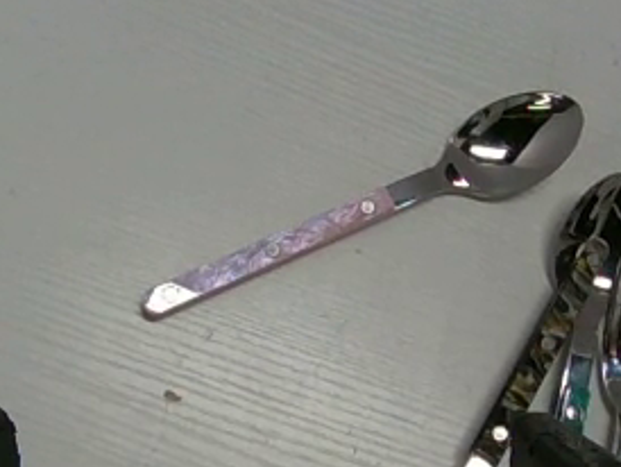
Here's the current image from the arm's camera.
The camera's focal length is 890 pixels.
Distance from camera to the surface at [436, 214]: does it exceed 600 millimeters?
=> no
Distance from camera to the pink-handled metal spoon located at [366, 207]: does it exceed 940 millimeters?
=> no
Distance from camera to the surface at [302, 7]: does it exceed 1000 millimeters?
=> no
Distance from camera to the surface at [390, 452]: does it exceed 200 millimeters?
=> yes
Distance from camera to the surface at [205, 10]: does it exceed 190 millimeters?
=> yes
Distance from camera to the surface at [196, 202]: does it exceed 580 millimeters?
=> no
